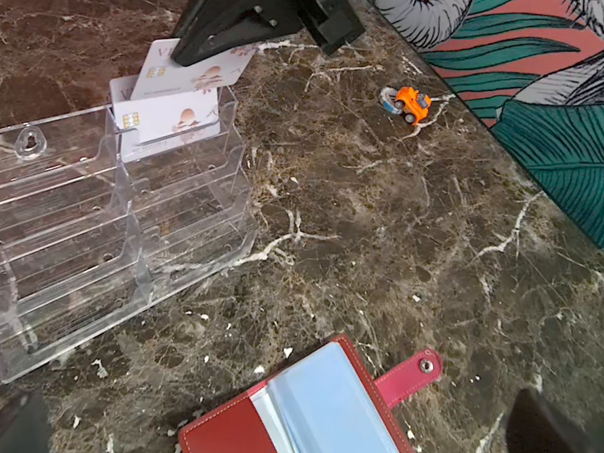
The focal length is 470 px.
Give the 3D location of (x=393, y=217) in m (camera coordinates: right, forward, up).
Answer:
(0.096, 0.515, 0.012)

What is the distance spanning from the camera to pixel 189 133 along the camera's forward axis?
0.35 metres

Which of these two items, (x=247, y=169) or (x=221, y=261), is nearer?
(x=221, y=261)

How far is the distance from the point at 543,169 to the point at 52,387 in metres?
0.71

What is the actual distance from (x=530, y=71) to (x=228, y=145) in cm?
54.1

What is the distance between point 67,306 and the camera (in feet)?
1.08

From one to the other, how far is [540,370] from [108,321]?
0.40 m

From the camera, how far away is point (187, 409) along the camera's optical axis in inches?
13.20

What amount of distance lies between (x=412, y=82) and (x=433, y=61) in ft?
0.52

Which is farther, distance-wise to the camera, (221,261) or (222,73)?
(221,261)

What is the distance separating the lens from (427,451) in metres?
0.40

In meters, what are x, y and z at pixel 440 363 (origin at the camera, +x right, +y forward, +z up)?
(0.113, 0.419, -0.102)

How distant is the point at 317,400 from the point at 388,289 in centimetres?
13.4

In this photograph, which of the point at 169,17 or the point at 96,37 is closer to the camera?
the point at 96,37

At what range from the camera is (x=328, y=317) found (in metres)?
0.42

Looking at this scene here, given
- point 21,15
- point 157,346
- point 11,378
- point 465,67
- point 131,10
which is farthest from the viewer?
point 465,67

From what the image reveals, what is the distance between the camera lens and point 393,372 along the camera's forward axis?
0.41 metres

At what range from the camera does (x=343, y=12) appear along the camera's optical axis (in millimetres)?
232

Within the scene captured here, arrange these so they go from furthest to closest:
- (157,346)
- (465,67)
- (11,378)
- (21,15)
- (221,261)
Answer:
(465,67) → (21,15) → (221,261) → (157,346) → (11,378)

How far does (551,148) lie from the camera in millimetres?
723

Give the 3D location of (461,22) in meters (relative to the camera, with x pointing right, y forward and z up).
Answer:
(0.259, 0.745, 0.315)

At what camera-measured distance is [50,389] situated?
0.30m

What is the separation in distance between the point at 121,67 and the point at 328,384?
1.117 feet
